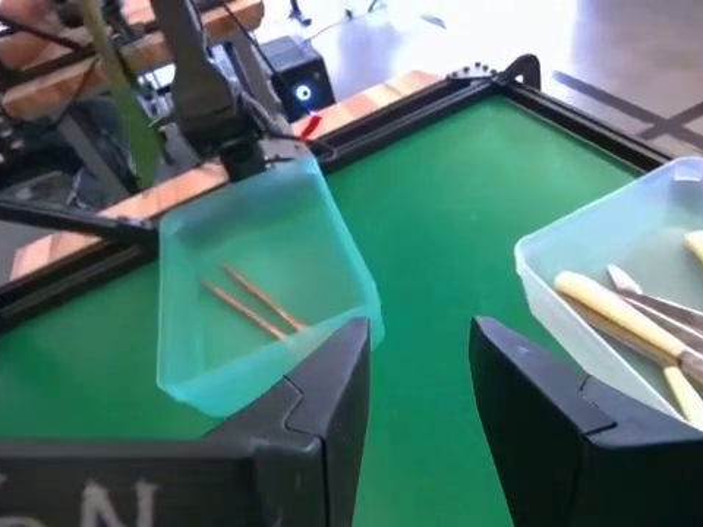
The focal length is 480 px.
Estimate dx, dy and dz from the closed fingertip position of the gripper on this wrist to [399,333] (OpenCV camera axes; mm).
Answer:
(24, 43, 314)

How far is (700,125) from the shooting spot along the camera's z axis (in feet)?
5.929

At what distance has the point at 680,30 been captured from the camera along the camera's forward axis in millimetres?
2387

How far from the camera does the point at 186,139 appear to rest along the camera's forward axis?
1.809ft

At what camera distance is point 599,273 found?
397 millimetres

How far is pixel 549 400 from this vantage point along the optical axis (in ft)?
0.223

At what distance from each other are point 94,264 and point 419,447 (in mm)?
490

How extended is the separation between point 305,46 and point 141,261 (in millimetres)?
1879

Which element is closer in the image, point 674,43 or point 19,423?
point 19,423

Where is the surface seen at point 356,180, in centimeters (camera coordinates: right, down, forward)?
(0.8, -10.5, 61.0)

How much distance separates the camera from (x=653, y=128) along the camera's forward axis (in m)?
1.888

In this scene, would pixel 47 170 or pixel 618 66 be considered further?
pixel 618 66

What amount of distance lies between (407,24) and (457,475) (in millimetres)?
3775

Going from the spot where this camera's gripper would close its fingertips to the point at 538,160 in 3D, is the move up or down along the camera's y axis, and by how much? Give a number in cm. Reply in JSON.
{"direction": "up", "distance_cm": 13.7}

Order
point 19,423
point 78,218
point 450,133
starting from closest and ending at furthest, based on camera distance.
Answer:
point 19,423
point 78,218
point 450,133

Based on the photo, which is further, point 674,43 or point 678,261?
point 674,43

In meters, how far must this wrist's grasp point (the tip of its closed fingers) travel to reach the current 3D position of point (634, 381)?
0.236

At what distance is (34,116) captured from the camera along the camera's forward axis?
1.475 meters

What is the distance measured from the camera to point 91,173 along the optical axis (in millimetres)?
1672

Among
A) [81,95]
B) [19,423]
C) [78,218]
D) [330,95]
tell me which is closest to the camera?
[19,423]

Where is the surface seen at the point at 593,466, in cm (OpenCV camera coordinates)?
(3.1, 2.6, 5.8)

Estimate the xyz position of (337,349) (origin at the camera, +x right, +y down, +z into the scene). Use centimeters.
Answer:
(-0.2, 1.5, 8.6)

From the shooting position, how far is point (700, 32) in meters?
2.303

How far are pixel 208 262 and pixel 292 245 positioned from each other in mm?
104

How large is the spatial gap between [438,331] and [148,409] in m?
0.274

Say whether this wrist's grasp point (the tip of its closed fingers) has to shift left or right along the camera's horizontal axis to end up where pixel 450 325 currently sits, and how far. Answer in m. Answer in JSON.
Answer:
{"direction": "right", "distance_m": 0.068}

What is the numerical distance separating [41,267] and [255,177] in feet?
1.012
